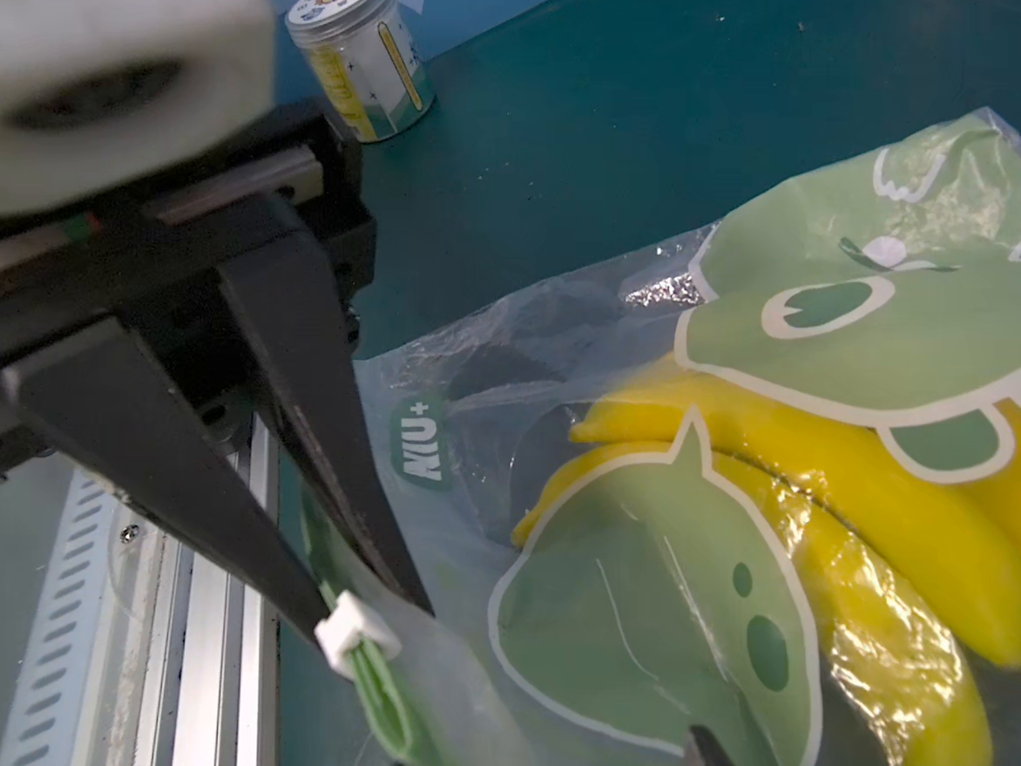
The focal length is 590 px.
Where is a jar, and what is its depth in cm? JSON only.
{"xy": [363, 49], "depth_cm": 47.2}
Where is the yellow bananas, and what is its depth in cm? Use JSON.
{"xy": [914, 528], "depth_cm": 13.5}
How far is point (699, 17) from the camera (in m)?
0.470
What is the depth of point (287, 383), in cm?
11.4
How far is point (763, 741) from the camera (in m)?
0.145
